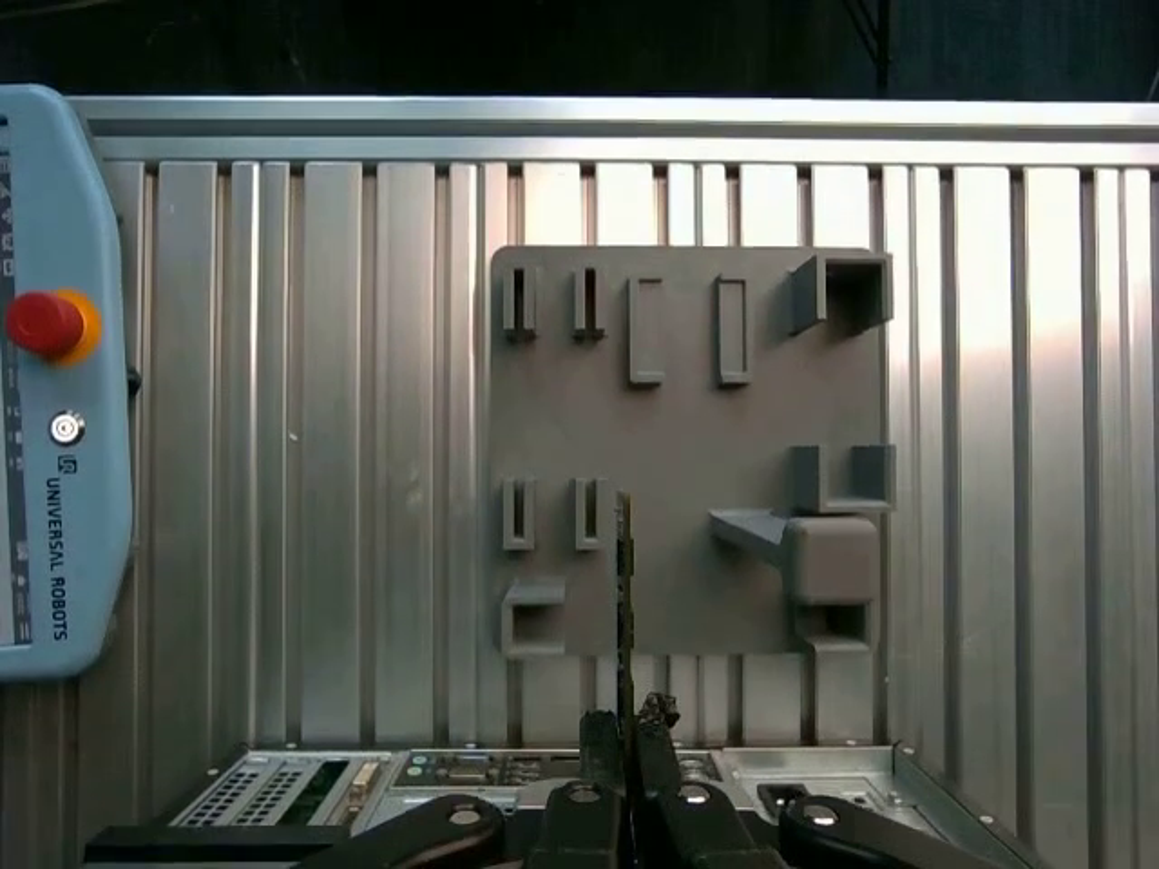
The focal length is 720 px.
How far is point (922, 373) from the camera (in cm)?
38.9
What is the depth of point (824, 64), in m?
1.153
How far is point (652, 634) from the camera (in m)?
0.380
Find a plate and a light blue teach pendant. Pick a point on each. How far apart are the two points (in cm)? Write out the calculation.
Plate: pixel (689, 437), depth ≈ 38.0 cm
Light blue teach pendant: pixel (53, 361), depth ≈ 34.5 cm
Difference in the image plane ≈ 31.5 cm
Depth difference = 38.0 - 34.5 = 3.5 cm
Total distance = sqrt(difference in the image plane^2 + depth difference^2) = sqrt(31.5^2 + 3.5^2) = 31.7 cm
